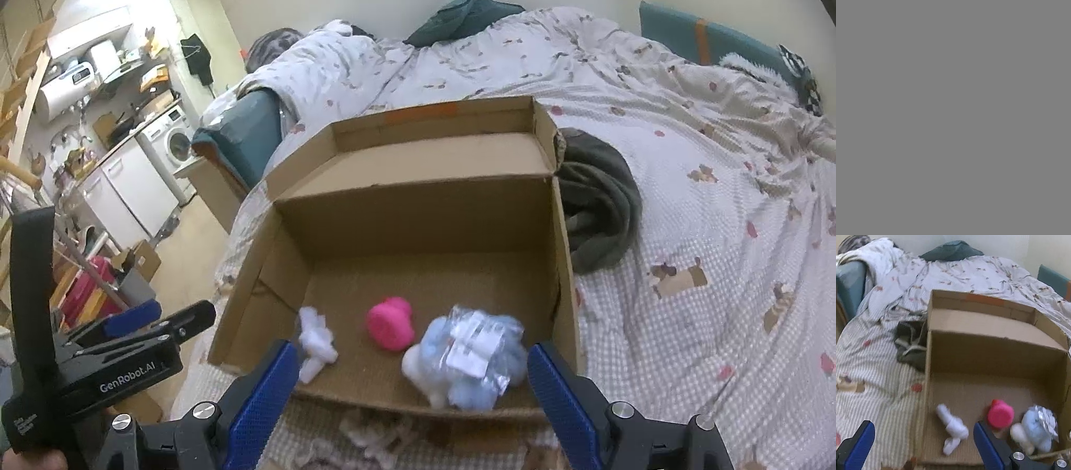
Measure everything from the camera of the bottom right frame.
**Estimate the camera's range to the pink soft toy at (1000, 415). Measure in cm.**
The depth is 24.8cm.

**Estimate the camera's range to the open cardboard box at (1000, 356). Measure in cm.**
The depth is 29.5cm.

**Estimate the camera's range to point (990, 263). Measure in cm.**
The depth is 124.4cm.

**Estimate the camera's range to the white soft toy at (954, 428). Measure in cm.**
The depth is 22.7cm.

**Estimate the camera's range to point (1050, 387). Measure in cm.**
The depth is 32.7cm.

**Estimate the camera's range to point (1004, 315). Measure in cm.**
The depth is 42.9cm.

